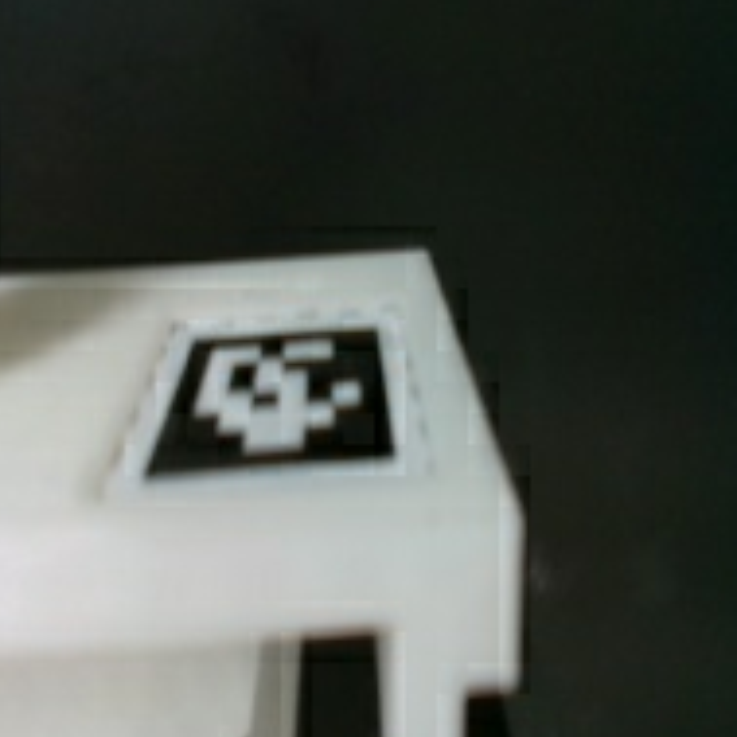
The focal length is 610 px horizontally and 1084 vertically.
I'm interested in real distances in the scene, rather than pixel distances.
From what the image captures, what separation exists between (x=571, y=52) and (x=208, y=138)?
74 millimetres

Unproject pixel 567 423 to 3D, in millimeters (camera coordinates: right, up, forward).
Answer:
(45, -7, 140)

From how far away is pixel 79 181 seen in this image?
12.6cm

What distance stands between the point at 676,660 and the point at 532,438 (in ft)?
0.165

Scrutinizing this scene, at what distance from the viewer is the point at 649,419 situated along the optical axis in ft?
0.462

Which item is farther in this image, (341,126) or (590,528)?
(590,528)

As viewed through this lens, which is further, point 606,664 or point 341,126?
point 606,664

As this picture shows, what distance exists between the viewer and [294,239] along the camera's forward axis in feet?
0.427

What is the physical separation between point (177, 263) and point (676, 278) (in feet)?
0.351

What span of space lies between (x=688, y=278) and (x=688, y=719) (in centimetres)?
6.5

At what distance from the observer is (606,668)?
0.153 m

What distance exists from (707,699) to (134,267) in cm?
14.8

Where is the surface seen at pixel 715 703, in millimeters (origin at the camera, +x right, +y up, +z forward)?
(86, -47, 156)

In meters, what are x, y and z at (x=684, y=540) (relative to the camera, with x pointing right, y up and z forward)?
(0.073, -0.022, 0.147)

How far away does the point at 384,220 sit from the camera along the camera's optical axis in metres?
0.130

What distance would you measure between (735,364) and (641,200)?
0.103 feet

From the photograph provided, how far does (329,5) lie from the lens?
0.396 feet

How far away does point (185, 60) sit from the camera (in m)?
0.122

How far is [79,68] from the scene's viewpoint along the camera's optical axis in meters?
0.121

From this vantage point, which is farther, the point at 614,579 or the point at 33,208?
the point at 614,579

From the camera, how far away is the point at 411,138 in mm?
127
